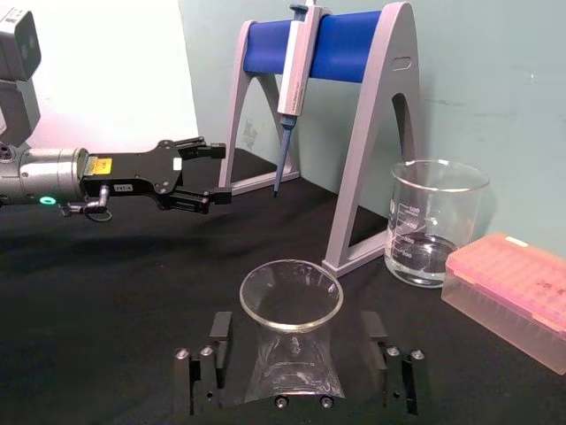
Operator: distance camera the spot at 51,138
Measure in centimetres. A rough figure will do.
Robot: ~93 cm.
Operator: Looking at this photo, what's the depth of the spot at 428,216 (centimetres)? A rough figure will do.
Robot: ~34 cm.
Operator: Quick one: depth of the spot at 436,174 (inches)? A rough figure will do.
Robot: ~15 in.
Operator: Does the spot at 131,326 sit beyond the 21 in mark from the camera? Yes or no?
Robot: No.
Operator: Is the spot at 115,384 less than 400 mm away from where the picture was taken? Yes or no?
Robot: Yes.
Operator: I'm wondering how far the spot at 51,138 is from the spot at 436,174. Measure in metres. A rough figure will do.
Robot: ~0.97 m.
